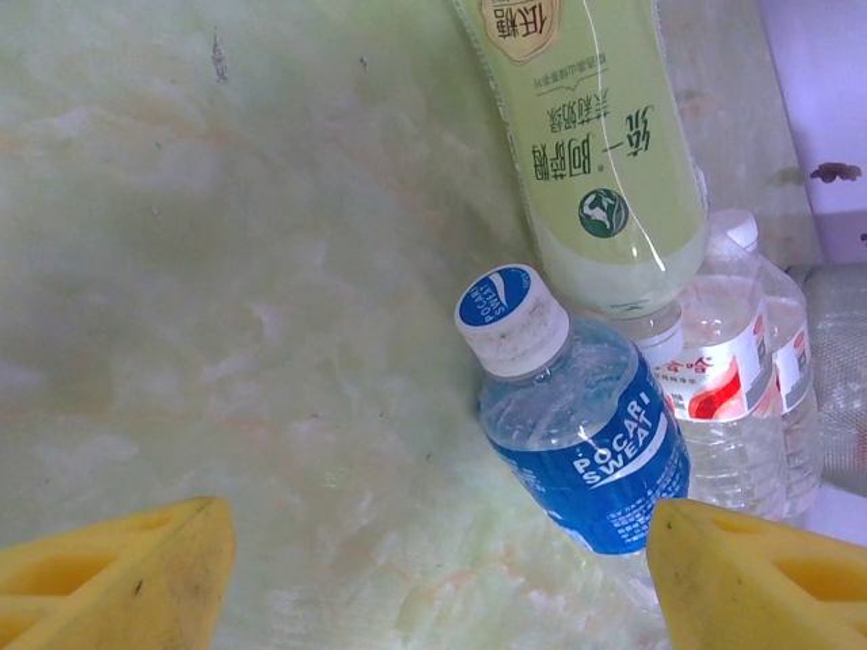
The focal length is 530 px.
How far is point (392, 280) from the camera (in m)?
0.171
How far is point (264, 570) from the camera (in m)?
0.146
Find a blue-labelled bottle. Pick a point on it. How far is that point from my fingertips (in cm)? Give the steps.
Where the fingertips would meet: at (439, 491), depth ~ 9.5 cm
Blue-labelled bottle: at (576, 416), depth ~ 16.4 cm
Forward = object depth - fingertip depth = 16.4 - 9.5 = 6.9 cm
Right of the fingertips ~ 4.3 cm
Down from the fingertips ~ -0.1 cm
Straight-line distance = sqrt(forward**2 + right**2 + down**2) = sqrt(6.9**2 + 4.3**2 + (-0.1)**2) = 8.1 cm
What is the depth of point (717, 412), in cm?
25.9
